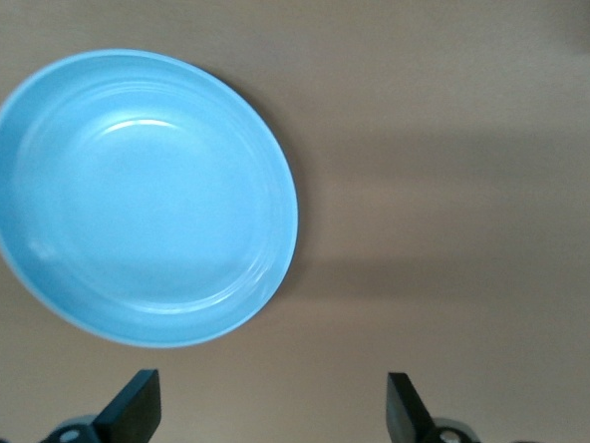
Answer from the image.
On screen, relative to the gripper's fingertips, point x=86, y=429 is lower.
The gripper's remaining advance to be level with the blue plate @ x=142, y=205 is 0.109m.
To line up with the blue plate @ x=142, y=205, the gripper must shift left.
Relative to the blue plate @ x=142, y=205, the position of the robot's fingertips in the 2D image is lower.
